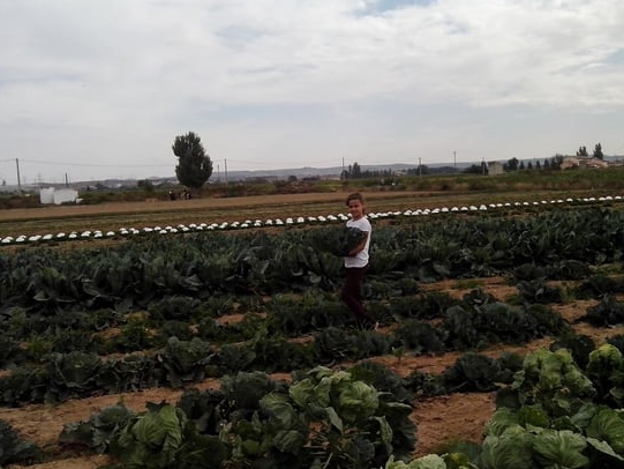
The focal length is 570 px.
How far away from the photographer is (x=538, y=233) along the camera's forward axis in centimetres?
1226

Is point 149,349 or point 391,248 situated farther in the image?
point 391,248

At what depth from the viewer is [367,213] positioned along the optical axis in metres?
26.8

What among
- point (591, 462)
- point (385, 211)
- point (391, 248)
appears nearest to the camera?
point (591, 462)

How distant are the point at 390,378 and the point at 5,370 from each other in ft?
16.0

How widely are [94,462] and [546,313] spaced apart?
559 centimetres

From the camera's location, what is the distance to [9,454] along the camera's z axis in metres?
4.37

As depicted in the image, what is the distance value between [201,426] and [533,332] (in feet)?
15.7

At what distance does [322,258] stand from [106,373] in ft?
15.9

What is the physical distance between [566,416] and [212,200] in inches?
1841

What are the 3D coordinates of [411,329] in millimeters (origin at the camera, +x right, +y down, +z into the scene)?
(1155, 1107, 6590)

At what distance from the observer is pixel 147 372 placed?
614 centimetres

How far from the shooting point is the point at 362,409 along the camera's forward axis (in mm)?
2885

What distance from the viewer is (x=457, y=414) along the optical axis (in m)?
4.84

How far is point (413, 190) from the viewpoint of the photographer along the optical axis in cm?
4926

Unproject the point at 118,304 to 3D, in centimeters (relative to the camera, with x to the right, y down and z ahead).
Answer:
(-310, 112, 920)

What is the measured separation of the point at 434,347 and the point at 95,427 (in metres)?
3.75

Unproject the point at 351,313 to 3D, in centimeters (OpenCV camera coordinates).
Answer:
(55, 110, 790)

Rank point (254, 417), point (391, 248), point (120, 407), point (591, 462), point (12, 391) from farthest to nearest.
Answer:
point (391, 248) > point (12, 391) > point (120, 407) > point (254, 417) > point (591, 462)

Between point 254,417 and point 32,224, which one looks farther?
point 32,224

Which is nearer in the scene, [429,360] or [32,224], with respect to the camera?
[429,360]

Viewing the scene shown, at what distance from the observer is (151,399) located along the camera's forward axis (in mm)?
5636

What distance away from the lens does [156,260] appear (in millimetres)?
9839
